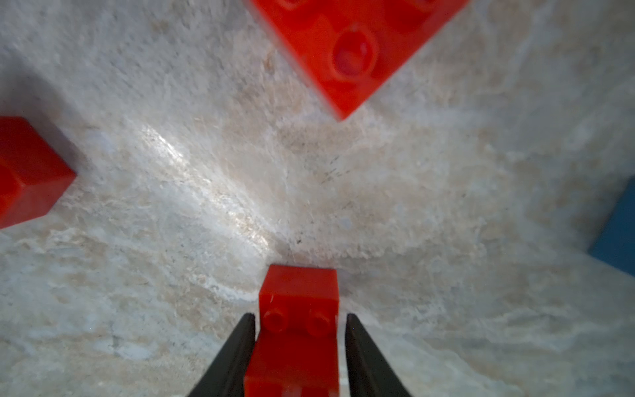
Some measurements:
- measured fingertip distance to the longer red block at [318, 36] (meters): 0.10
